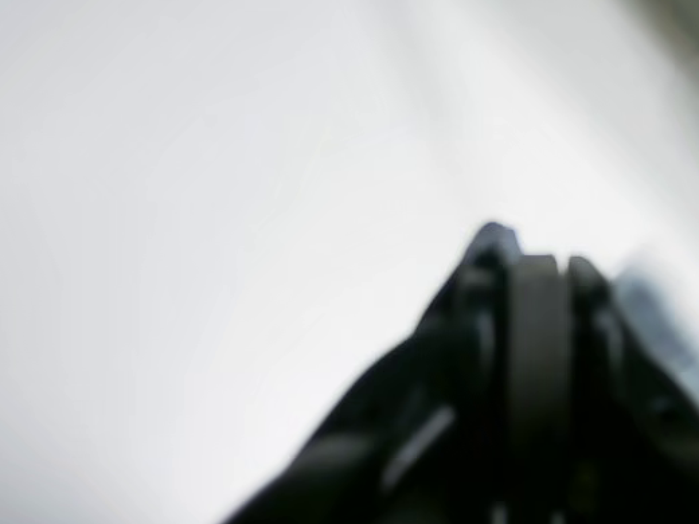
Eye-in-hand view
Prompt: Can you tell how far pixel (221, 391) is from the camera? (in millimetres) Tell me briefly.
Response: It's 238mm away.

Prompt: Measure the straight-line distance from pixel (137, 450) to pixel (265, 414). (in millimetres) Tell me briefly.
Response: 38mm or so.

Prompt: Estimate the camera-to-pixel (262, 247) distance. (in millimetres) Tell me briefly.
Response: I'd say 268mm.

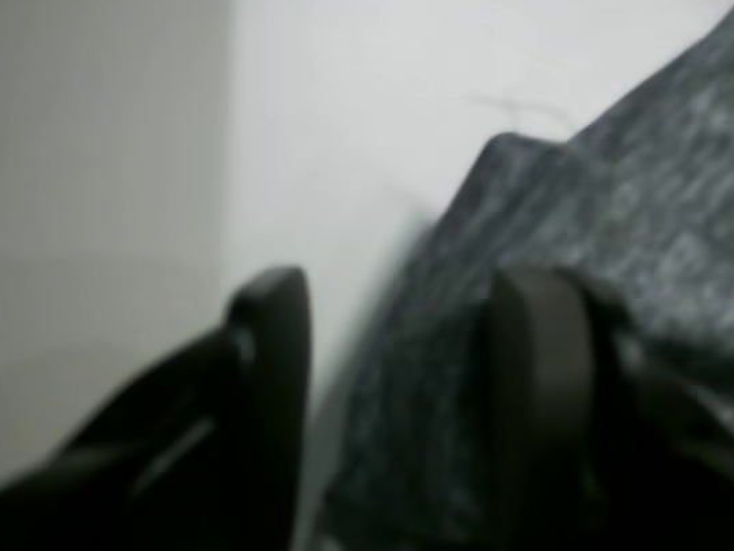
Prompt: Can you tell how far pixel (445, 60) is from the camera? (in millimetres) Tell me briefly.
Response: It's 172mm away.

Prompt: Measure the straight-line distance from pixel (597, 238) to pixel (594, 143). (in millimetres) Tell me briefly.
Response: 25mm or so.

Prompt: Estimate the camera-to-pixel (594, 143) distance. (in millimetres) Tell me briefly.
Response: I'd say 157mm.

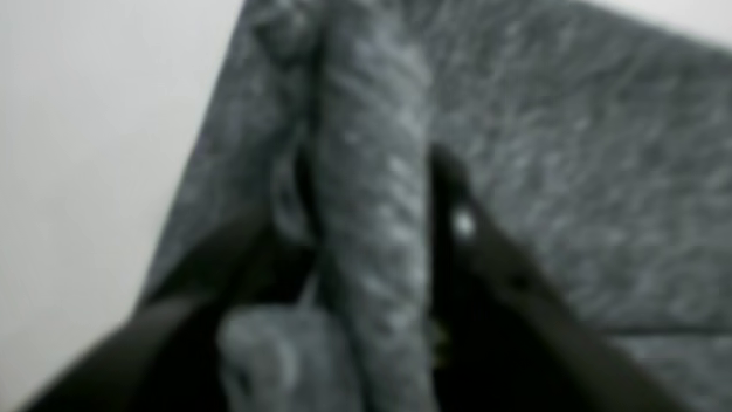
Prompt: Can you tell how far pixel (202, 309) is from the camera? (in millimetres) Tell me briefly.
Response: It's 81mm away.

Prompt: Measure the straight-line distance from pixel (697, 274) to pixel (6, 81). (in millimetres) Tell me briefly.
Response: 150mm or so.

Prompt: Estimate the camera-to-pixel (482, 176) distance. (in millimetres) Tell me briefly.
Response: I'd say 126mm.

